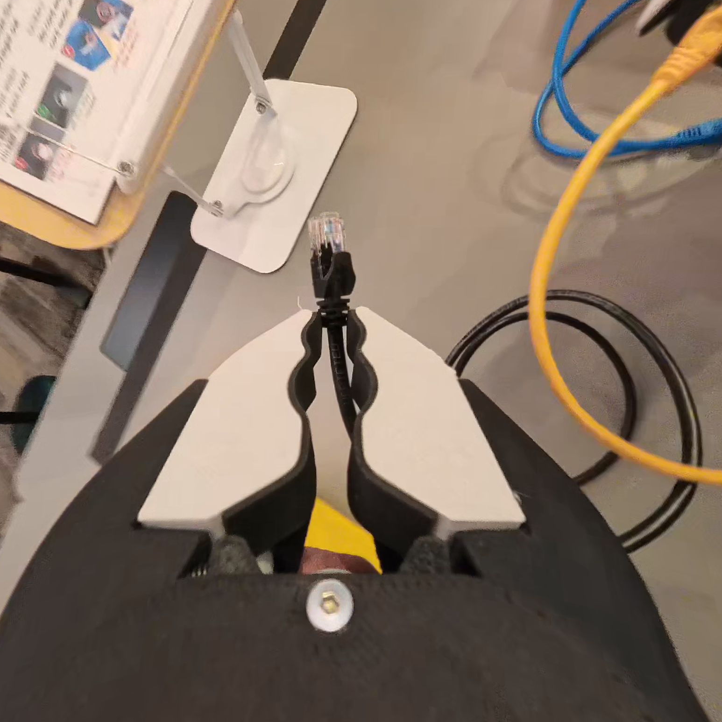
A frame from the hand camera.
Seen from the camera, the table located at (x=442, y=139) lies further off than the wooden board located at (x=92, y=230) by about 86 mm.
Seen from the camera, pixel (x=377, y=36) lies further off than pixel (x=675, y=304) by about 119 mm.
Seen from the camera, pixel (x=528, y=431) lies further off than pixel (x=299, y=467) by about 240 mm.
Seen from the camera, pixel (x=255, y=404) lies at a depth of 85 mm.
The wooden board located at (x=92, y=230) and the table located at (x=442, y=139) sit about 326 mm from each other.
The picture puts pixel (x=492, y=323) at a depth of 317 mm.
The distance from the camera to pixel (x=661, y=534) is 275 mm.
